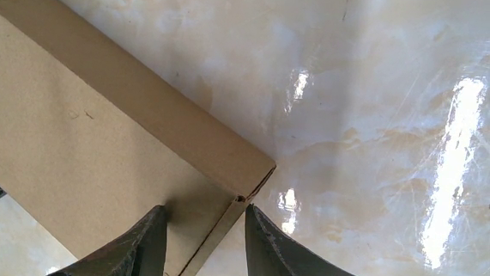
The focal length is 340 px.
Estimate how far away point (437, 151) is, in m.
0.143
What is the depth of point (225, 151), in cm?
15.7
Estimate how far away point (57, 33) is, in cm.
16.7
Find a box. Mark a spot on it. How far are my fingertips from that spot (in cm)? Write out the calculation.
Where the fingertips would meet: pixel (206, 212), depth ≈ 14.9 cm
Box: pixel (87, 138), depth ≈ 15.3 cm
Forward = object depth - fingertip depth = 15.3 - 14.9 = 0.4 cm
Right of the fingertips ≈ -5.5 cm
Down from the fingertips ≈ -3.3 cm
Total distance = √(forward² + right² + down²) = √(0.4² + (-5.5)² + (-3.3)²) = 6.4 cm
